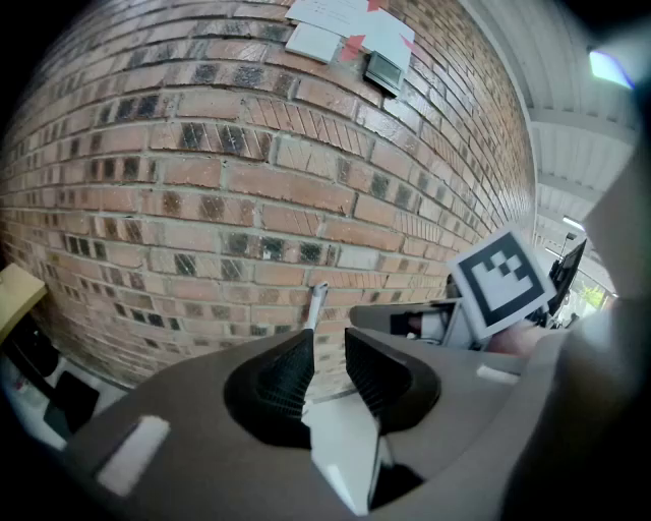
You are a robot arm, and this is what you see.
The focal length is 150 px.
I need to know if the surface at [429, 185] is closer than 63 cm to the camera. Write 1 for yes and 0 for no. 1
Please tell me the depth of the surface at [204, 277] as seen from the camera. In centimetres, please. 27.0 cm
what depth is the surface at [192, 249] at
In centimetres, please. 24.1 cm
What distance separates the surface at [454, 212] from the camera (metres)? 0.442 m
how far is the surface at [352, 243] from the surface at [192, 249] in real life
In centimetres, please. 33.9 cm
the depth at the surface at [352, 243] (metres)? 0.354 m
